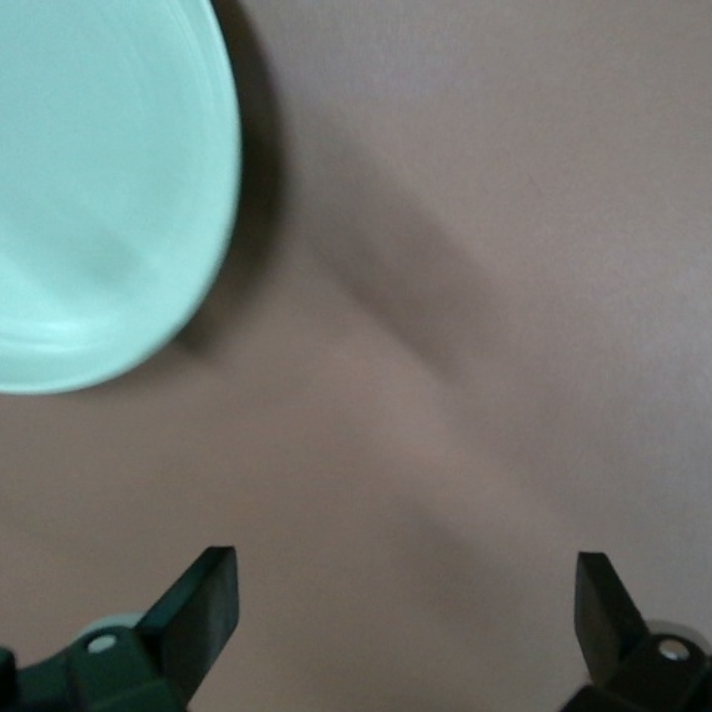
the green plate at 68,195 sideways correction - left by 13.5 cm
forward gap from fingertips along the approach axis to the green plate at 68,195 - 6.7 cm
